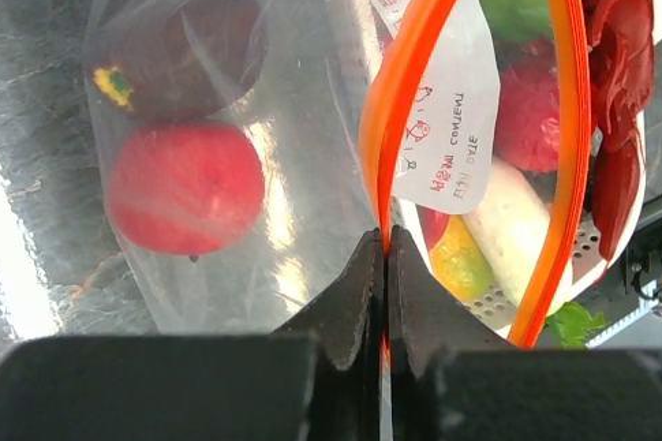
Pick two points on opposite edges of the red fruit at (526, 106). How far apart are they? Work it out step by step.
True size ≈ 7.2 cm
Endpoints: (526, 59), (526, 169)
Size in pixels = 169 - 59 = 110 px
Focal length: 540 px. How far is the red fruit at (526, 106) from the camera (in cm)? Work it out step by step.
Distance from the camera = focal length × true size / size in pixels = 540 × 7.2 / 110 = 35.3 cm
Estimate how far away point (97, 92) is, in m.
0.30
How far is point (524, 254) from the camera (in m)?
0.35
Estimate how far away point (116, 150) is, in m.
0.31
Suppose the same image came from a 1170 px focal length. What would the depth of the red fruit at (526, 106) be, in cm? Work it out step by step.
Distance from the camera = focal length × true size / size in pixels = 1170 × 7.2 / 110 = 76.6 cm
